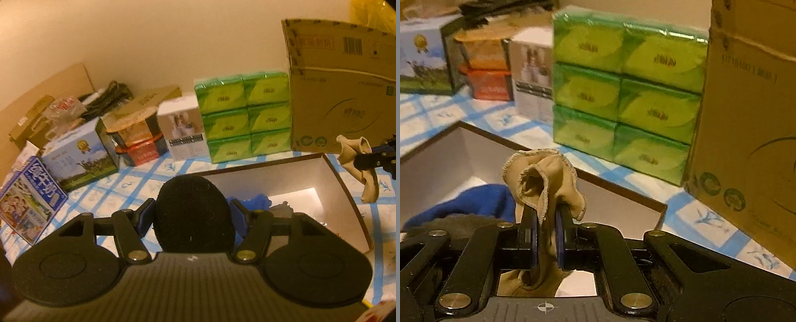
Question: Let me know the depth of pixel <563, 217>. Tell me briefly.
Answer: That's 11.3 cm.

Question: Is the blue cloth at pixel <471, 203> nearer to the camera than pixel <453, 251>, or the other way round? Tell me briefly.
Answer: The closer one is pixel <453, 251>.

Question: How far is pixel <453, 251> away from the blue cloth at pixel <471, 203>? Tell me briefly.
Answer: Approximately 33.1 cm.

